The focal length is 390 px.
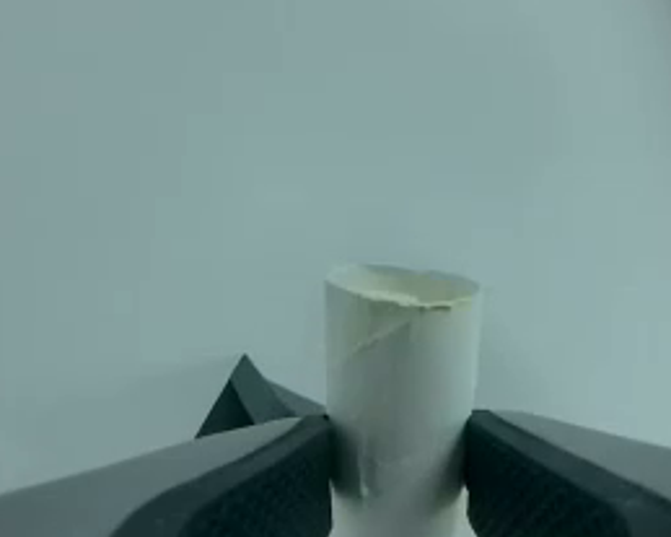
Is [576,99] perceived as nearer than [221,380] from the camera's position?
No

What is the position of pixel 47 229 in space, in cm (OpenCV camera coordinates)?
(-16.7, -2.0, 20.5)

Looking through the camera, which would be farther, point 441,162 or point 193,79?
point 441,162

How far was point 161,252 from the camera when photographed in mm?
235

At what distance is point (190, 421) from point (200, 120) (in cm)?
19.5

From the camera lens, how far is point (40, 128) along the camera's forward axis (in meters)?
0.195

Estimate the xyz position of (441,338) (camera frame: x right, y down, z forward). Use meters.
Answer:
(0.023, 0.015, 0.082)

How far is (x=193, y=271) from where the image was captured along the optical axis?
245 millimetres

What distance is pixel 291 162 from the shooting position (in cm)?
26.4

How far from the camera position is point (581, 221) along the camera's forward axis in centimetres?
43.2

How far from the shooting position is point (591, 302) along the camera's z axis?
461 mm

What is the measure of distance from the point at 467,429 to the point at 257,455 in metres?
0.051

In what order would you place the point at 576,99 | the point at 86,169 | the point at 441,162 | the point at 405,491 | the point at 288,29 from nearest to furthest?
the point at 405,491
the point at 86,169
the point at 288,29
the point at 441,162
the point at 576,99

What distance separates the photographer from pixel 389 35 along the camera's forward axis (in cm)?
28.6

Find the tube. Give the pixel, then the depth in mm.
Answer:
[400,380], 84 mm

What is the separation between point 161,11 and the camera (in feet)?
0.700

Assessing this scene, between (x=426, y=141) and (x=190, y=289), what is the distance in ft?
0.713

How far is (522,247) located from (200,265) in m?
0.313
